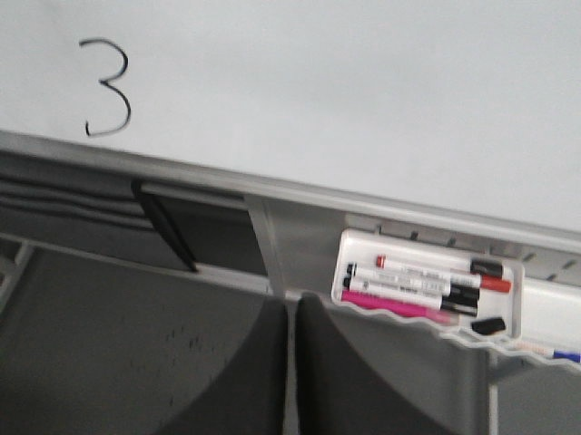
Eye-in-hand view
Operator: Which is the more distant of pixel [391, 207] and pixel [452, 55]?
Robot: pixel [391, 207]
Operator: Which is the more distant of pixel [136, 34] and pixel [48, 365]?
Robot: pixel [48, 365]
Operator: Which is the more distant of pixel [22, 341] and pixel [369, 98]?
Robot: pixel [22, 341]
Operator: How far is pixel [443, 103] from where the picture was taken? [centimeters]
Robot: 32.2 cm
